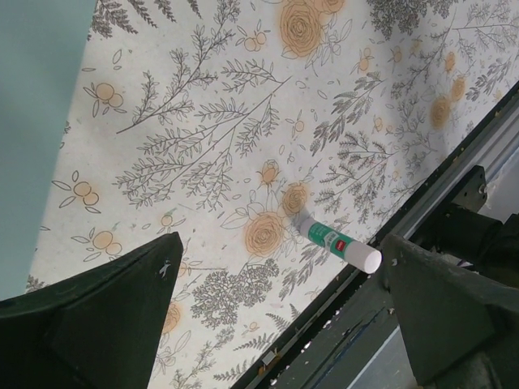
Prompt: fingertips to the glue stick, forward component along the approach axis only?
(A) 6.3cm
(B) 19.7cm
(C) 11.1cm
Response: A

Prompt: Which way, and how far, should the hand shift sideways to be centered on the glue stick?
(A) right by 5.8cm
(B) left by 5.8cm
Response: A

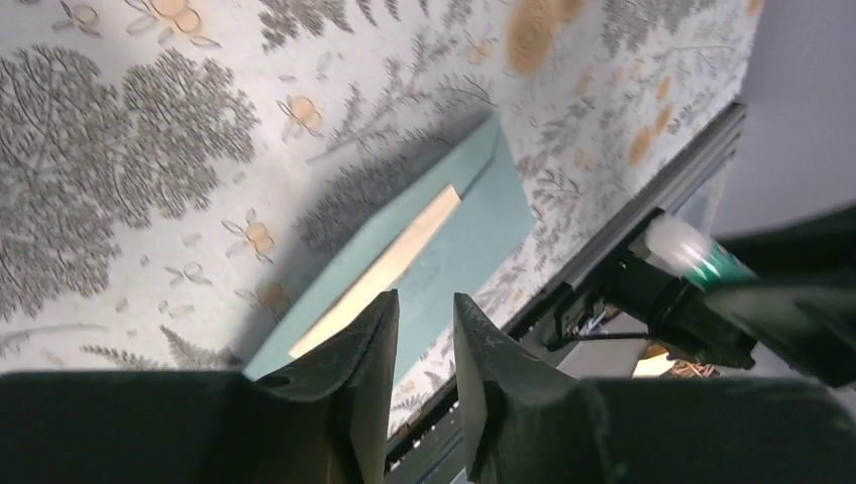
Prompt: fingertips to the envelope at pixel (483, 232), forward component along the approach axis only?
(A) 13.1cm
(B) 87.1cm
(C) 46.3cm
(D) 24.6cm
Response: A

Prompt: Which way, and how far, should the hand shift sideways to be centered on the envelope at pixel (483, 232)?
(A) right by 4.1cm
(B) left by 4.1cm
Response: A

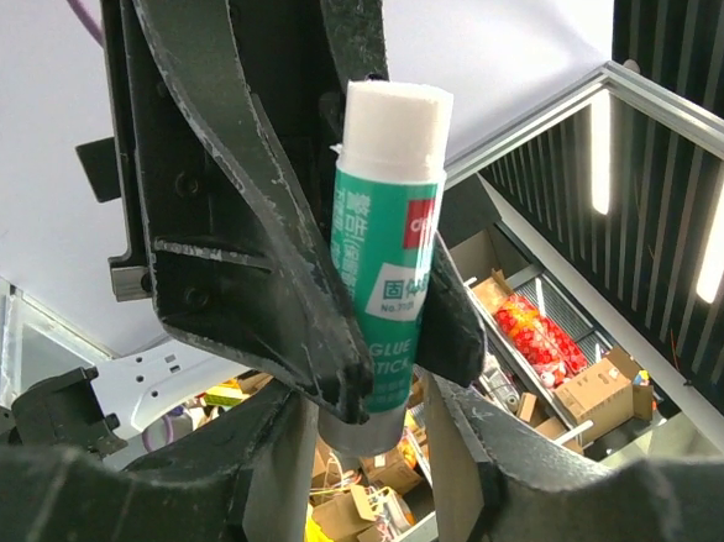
Prompt: Which way, and how far, should the hand shift sideways to be centered on the glue stick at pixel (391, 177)? Give it in cm.
Response: right by 0.5cm

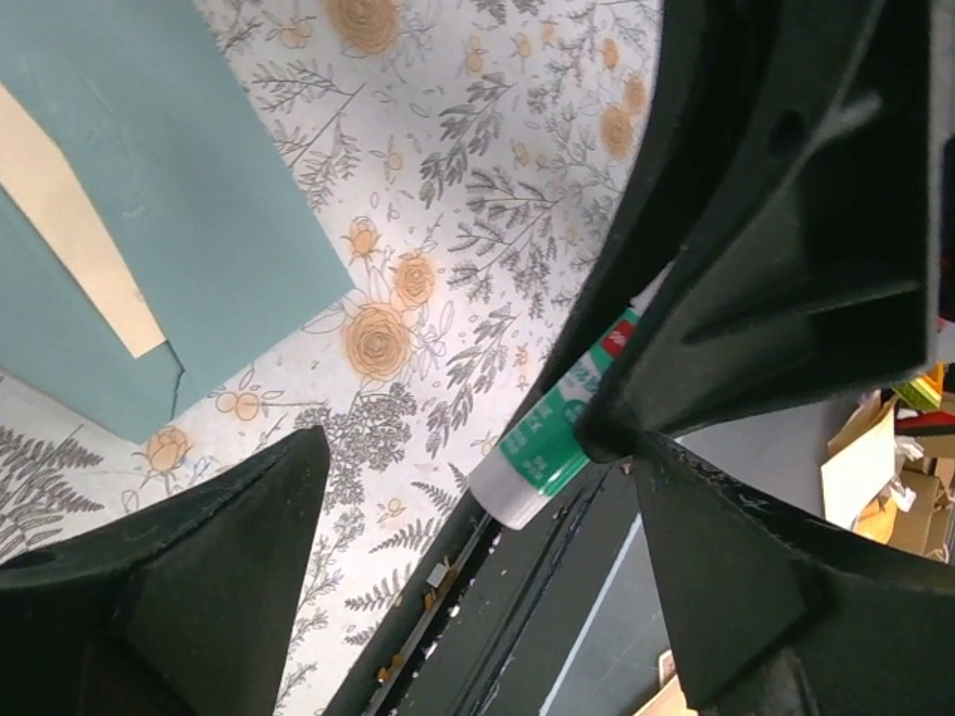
Prompt: Which way, and how far, should the hand shift sideways to be centered on the glue stick? Give it in cm.
Response: right by 1.5cm

